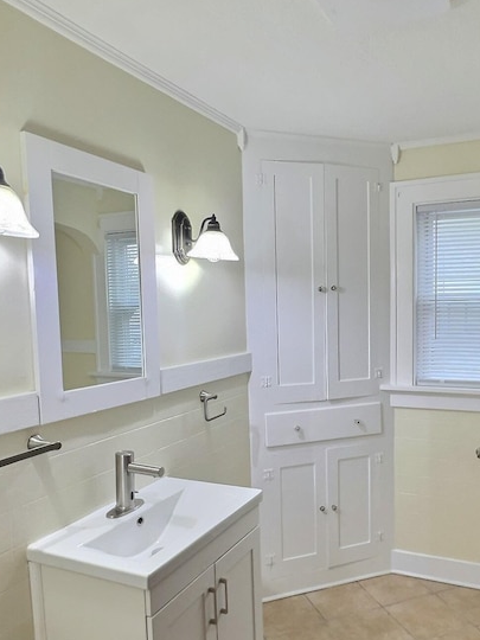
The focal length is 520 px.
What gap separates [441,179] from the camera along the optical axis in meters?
2.63

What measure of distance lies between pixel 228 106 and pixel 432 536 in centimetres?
242

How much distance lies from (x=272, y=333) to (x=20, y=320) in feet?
4.45

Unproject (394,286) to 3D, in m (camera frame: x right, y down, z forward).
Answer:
(0.84, -0.18, 2.75)

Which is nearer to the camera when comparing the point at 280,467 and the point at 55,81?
the point at 55,81

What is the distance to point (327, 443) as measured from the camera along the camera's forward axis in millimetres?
2681

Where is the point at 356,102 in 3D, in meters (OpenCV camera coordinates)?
(0.51, -0.93, 2.25)

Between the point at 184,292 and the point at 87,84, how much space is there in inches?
31.4

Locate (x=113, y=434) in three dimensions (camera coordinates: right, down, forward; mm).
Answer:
(-428, 394, 1790)

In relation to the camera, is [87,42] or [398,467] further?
[398,467]

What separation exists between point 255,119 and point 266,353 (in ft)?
3.64

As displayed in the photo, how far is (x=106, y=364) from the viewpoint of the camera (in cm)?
178

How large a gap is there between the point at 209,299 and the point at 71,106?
0.92 meters

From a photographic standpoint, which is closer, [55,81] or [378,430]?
[55,81]

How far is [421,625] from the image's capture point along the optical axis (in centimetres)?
229

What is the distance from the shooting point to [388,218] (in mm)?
2749

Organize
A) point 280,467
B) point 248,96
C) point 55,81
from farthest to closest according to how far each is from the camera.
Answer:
point 280,467 > point 248,96 > point 55,81

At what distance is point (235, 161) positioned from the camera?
254 cm

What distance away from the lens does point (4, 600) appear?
141cm

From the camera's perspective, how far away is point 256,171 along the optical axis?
8.54ft

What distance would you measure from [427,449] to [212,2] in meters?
2.25

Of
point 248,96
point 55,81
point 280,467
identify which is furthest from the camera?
point 280,467

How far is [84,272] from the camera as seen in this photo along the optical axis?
1732 millimetres
